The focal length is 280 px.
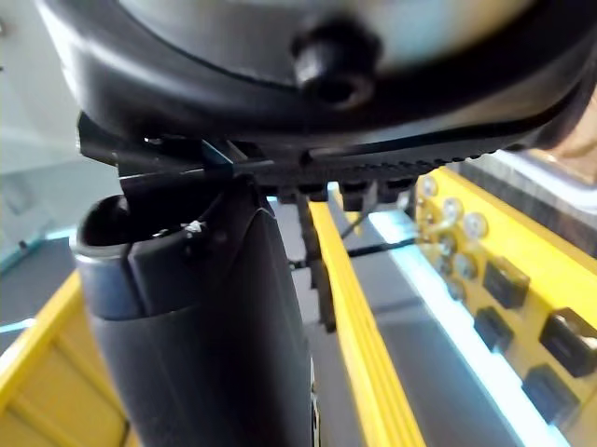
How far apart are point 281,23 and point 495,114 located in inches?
1.91

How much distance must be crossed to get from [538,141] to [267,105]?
0.07 meters

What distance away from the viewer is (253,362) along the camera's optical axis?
6.9 cm

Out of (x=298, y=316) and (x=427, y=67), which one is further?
(x=298, y=316)

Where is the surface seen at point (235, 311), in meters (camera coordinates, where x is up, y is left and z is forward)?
(-0.019, 0.016, 0.064)

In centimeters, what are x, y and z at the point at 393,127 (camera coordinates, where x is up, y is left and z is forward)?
(2.2, -1.9, 6.1)

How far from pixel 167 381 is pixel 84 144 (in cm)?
6.3

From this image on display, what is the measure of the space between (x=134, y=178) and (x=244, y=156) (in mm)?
29

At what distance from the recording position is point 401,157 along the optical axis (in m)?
0.07

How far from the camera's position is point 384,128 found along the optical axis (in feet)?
0.20

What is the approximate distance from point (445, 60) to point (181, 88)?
53 millimetres

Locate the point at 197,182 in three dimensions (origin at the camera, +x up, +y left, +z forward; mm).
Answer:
(12, 27, 72)

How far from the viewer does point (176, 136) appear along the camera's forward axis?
0.215 feet

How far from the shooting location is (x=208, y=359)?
61mm

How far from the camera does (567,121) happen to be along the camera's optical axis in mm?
66

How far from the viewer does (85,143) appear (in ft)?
0.24

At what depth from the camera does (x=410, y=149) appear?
69 millimetres

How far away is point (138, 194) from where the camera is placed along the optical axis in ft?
0.24

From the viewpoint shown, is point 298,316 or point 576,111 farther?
point 298,316
